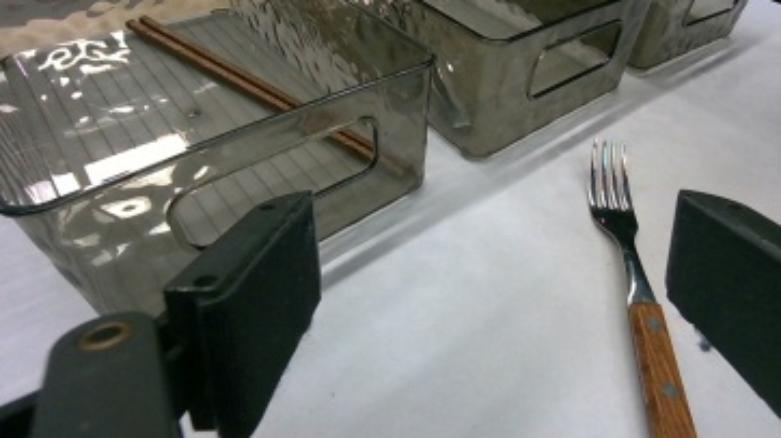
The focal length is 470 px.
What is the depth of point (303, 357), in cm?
18.1
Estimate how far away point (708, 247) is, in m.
0.09
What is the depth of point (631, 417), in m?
0.17
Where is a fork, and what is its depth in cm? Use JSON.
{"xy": [656, 339], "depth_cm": 18.6}
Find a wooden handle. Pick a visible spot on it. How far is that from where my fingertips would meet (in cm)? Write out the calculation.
Where the fingertips would meet: pixel (496, 215), depth ≈ 11.4 cm
Wooden handle: pixel (674, 419), depth ≈ 16.5 cm
Ahead = object depth − fingertip depth = 16.5 − 11.4 = 5.1 cm
Right of the fingertips ≈ 6.8 cm
Down from the fingertips ≈ 7.6 cm
Distance = √(ahead² + right² + down²) = √(5.1² + 6.8² + 7.6²) = 11.4 cm
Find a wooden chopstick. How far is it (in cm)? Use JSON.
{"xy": [147, 26], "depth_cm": 33.6}
